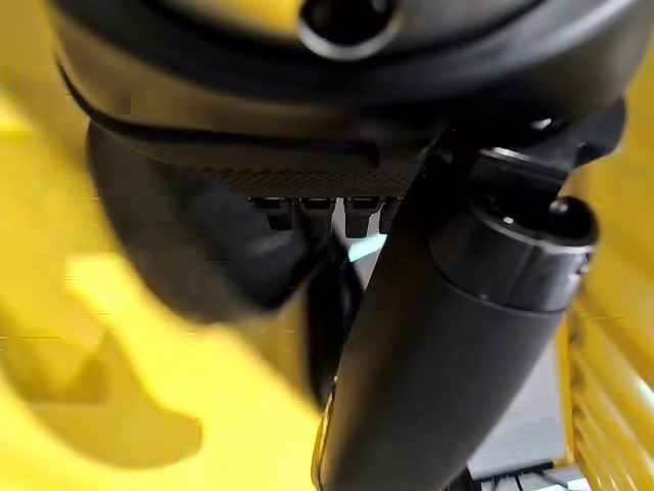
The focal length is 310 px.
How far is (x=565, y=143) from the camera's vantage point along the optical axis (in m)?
0.053

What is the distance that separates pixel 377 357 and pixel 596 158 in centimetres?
6.1

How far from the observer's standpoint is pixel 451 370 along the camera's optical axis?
0.217ft

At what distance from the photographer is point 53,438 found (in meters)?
0.159

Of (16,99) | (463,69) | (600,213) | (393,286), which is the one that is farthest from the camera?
(600,213)

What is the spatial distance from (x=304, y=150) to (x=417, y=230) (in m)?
0.028

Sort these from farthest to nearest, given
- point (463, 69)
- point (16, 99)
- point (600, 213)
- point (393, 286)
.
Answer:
point (600, 213) → point (16, 99) → point (393, 286) → point (463, 69)

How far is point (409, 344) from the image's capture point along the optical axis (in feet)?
0.223

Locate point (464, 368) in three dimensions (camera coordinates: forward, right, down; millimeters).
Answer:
(65, 26, 24)

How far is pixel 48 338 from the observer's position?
152 mm

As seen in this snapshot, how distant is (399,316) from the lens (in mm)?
69

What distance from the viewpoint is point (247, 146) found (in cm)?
6.1

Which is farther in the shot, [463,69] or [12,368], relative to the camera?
[12,368]

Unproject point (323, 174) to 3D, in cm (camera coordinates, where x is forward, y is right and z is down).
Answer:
(7.3, -0.4, -2.0)

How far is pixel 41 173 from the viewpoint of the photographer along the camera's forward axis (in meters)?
0.140

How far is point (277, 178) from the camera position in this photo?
77 millimetres

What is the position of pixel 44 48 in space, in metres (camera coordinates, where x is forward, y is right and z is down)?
(0.135, -0.134, -0.094)

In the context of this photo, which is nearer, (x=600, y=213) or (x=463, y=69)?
(x=463, y=69)

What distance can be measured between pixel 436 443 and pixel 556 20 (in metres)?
0.086

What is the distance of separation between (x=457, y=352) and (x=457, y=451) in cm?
3.2

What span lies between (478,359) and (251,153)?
63mm

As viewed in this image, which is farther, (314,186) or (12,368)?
(12,368)

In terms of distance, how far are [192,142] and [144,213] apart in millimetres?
132
